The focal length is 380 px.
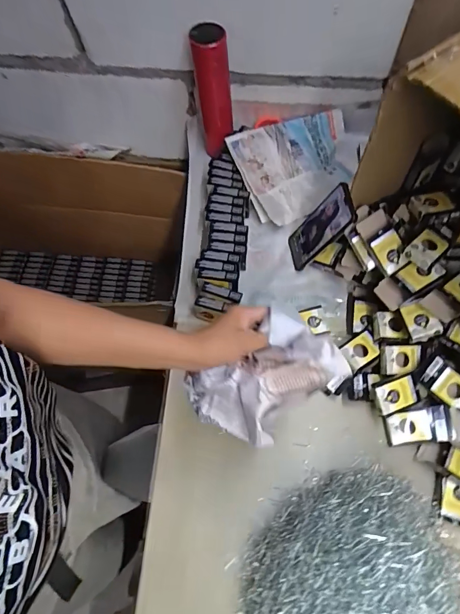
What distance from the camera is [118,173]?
0.962m

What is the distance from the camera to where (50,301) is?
43.2 cm

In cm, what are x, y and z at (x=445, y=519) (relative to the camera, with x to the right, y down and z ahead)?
(31.9, 31.4, 50.7)

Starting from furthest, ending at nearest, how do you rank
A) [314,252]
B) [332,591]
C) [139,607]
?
[314,252]
[139,607]
[332,591]

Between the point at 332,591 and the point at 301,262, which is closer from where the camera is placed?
the point at 332,591

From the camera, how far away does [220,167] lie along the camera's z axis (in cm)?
80.2

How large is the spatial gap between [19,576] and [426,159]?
752 millimetres

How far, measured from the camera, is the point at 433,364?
588mm

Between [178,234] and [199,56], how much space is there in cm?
44.4

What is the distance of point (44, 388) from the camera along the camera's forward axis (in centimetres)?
41.9

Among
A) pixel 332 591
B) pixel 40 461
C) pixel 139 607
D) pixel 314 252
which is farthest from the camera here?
pixel 314 252

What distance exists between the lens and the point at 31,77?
0.876 meters

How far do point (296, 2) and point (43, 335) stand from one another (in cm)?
67.7

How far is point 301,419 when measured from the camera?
607 millimetres

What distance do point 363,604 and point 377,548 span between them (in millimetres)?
59

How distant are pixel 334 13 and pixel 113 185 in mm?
576

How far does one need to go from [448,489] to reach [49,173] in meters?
1.055

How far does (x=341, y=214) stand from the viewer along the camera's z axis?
2.122 ft

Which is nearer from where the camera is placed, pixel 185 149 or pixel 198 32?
pixel 198 32

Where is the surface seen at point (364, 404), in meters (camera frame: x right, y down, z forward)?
(0.228, 0.165, 0.608)

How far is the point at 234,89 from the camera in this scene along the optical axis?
0.872m

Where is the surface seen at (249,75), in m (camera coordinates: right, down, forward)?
(0.045, -0.462, 0.842)
